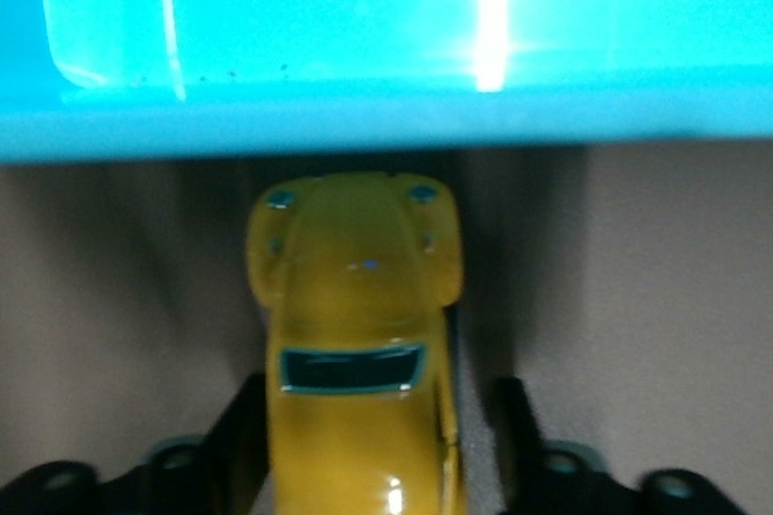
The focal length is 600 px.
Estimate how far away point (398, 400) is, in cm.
12.0
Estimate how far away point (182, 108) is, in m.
0.14
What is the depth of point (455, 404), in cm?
16.0
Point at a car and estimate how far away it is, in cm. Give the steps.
Location: (352, 253)
Opposite edges: (265, 371), (450, 368)
Size in the image = √((450 − 265)² + (371 − 368)²) = 185 px
Real size ≈ 3.9 cm
Depth = focal length × real size / size in the image = 600 × 3.9 / 185 = 12.6 cm
